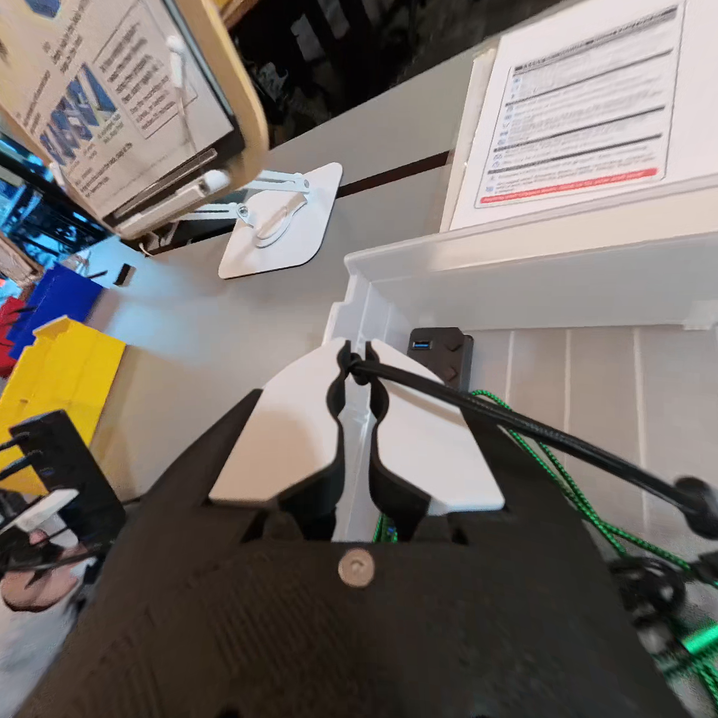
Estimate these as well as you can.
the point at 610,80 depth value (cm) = 25.1
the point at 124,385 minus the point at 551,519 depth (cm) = 50.0
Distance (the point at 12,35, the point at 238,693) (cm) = 47.1
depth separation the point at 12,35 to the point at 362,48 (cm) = 130.9
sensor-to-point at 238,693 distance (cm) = 3.8
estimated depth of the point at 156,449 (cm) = 43.0
